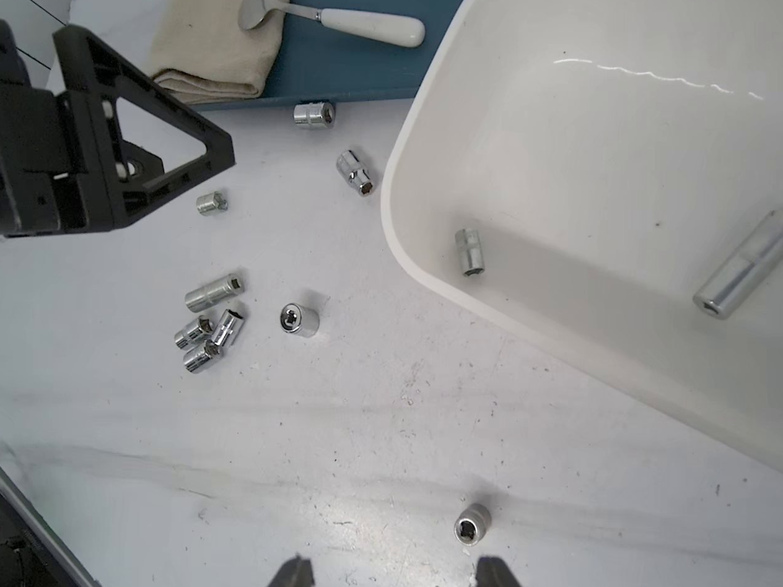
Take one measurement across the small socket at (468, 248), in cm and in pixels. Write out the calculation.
True span ≈ 2.7 cm
Edge pixels: (465, 228), (473, 274)
Span in the image = sqrt((473 - 465)^2 + (274 - 228)^2) = 47 px
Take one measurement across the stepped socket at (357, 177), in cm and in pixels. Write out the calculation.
True span ≈ 3.3 cm
Edge pixels: (340, 153), (368, 193)
Span in the image = sqrt((368 - 340)^2 + (193 - 153)^2) = 49 px
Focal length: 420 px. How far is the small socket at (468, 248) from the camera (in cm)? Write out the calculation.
Distance from the camera = focal length * true span / span in the image = 420 * 2.7 / 47 = 24.1 cm
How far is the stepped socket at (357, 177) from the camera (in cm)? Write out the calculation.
Distance from the camera = focal length * true span / span in the image = 420 * 3.3 / 49 = 28.3 cm
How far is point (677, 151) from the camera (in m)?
0.21
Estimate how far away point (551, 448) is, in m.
0.23
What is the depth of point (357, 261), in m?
0.29
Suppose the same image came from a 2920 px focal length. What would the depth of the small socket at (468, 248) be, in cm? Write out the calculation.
Distance from the camera = focal length * true span / span in the image = 2920 * 2.7 / 47 = 167.7 cm
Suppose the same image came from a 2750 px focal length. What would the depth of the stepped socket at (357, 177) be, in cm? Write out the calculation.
Distance from the camera = focal length * true span / span in the image = 2750 * 3.3 / 49 = 185.2 cm
